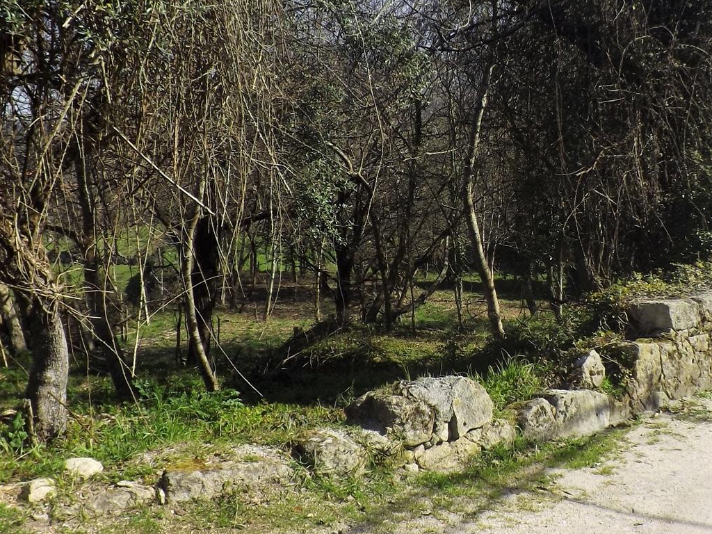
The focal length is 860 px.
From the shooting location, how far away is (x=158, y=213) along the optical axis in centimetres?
756

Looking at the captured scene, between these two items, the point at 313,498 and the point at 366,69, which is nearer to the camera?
the point at 313,498

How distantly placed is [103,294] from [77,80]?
1.56 metres

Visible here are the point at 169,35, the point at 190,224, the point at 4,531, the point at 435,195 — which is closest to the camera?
the point at 4,531

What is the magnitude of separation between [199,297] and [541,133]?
16.2 feet

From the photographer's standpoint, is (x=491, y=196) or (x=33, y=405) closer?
(x=33, y=405)

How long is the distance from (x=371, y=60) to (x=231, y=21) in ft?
14.4

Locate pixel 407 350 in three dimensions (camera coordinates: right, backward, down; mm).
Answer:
(751, -12497, 1209)

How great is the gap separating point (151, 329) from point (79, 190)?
32.9ft

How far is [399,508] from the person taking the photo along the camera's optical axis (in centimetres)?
494

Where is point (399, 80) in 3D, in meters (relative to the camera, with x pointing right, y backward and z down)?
(0.56, -11.02, -2.39)

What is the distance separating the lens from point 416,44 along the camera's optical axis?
1121cm

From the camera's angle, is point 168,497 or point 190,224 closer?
point 168,497

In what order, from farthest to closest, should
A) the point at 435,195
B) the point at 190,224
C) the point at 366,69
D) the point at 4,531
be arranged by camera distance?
the point at 435,195 → the point at 366,69 → the point at 190,224 → the point at 4,531

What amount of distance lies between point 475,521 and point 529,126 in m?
7.61

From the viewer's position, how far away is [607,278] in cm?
1076

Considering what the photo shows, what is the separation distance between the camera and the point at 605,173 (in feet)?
35.0

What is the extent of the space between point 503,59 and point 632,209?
2.66m

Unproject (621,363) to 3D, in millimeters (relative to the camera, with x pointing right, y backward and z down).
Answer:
(2159, -6849, 793)

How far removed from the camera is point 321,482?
5.09 meters

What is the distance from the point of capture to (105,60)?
18.5ft

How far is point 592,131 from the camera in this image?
10684 millimetres

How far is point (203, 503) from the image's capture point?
189 inches
